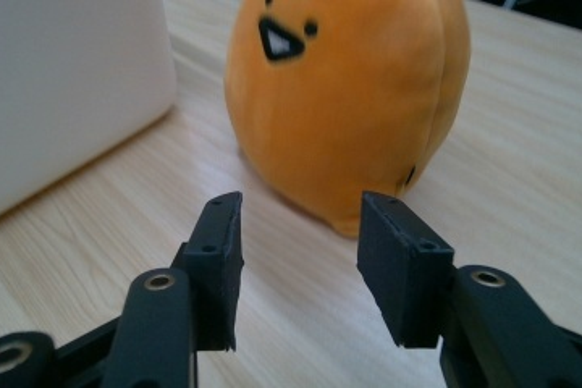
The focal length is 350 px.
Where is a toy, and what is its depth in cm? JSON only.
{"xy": [346, 76], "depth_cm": 14.4}
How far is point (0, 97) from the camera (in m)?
0.165
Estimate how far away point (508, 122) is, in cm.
27.1
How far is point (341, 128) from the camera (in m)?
0.156
